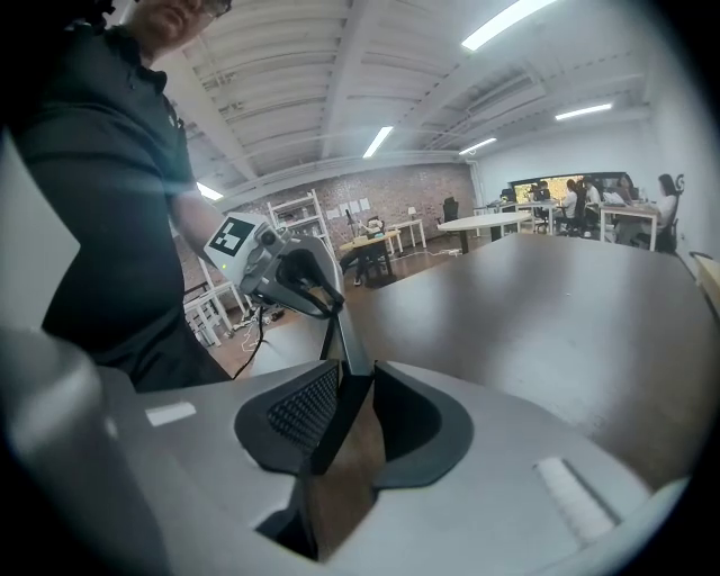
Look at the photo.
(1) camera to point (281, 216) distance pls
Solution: ~3.31 m
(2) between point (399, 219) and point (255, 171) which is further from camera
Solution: point (399, 219)
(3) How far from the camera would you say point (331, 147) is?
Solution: ~3.06 m
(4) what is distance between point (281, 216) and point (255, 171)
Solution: ~1.20 m
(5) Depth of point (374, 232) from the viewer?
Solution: ~2.26 m
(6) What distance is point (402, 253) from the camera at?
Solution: ~4.05 m
